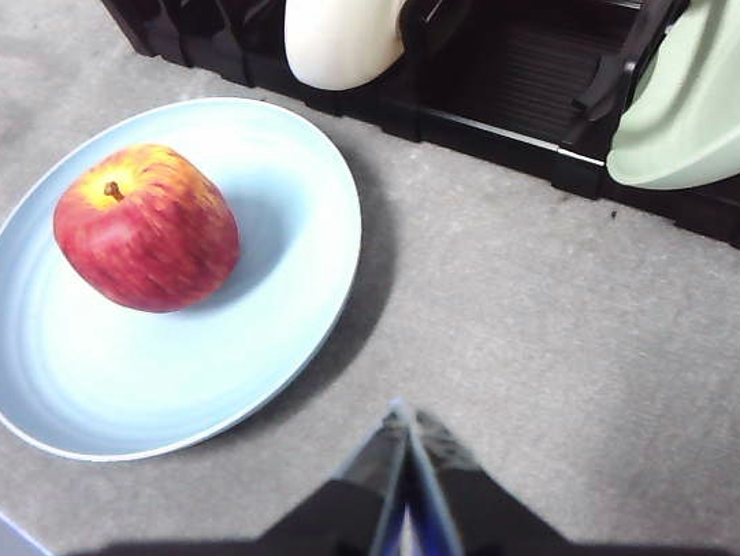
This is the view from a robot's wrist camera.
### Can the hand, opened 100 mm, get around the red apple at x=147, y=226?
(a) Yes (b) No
a

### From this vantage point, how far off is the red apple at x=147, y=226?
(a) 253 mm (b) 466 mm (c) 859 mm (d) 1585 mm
a

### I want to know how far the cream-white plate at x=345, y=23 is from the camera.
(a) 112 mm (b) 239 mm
b

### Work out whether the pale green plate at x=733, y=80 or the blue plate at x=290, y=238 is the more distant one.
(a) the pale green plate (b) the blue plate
b

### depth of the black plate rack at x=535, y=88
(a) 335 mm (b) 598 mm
a

